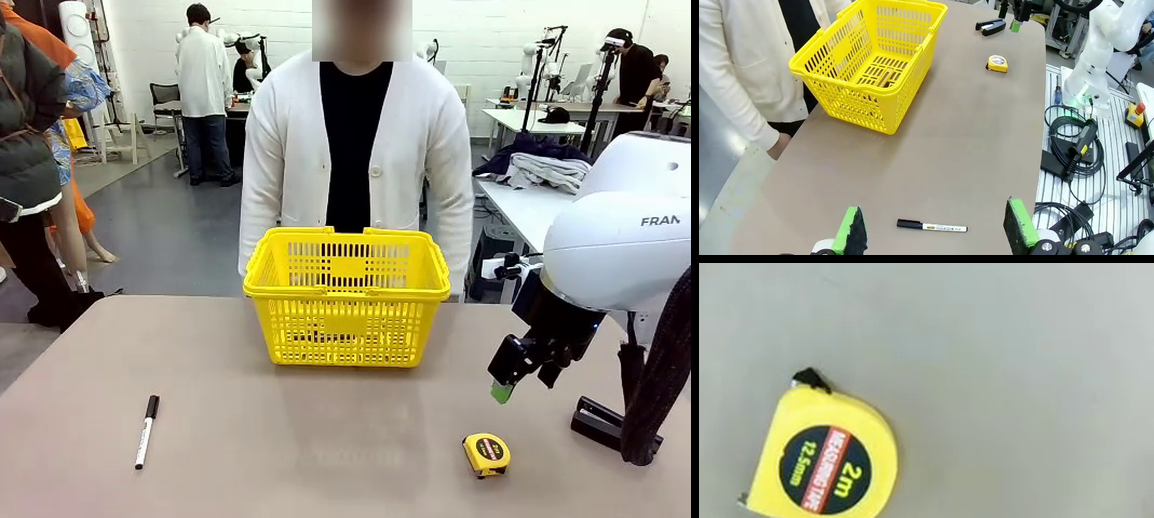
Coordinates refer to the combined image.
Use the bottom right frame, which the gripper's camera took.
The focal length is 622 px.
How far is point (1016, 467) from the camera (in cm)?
27.0
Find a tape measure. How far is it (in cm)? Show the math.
Location: (822, 467)
Opposite edges: (767, 434), (895, 483)
Size in pixels = sqrt((895 - 767)^2 + (483 - 434)^2) = 137 px
Actual size ≈ 5.7 cm
Distance = focal length * actual size / size in pixels = 622 * 5.7 / 137 = 25.9 cm
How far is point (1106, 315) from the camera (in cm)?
25.1
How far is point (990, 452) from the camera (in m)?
0.270
